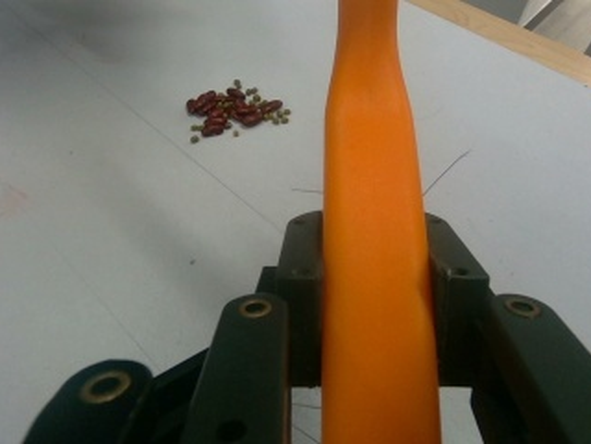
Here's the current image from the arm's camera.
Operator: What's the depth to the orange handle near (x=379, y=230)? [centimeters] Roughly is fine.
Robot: roughly 9 cm
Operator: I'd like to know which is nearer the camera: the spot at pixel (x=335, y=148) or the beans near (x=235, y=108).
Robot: the spot at pixel (x=335, y=148)
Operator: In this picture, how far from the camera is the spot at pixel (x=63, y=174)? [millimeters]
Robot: roughly 254 mm
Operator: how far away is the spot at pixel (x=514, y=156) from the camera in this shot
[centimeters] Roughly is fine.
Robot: roughly 28 cm
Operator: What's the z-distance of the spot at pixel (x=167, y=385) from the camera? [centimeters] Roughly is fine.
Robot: roughly 7 cm
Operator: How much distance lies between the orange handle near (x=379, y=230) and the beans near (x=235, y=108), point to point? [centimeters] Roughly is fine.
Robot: roughly 23 cm
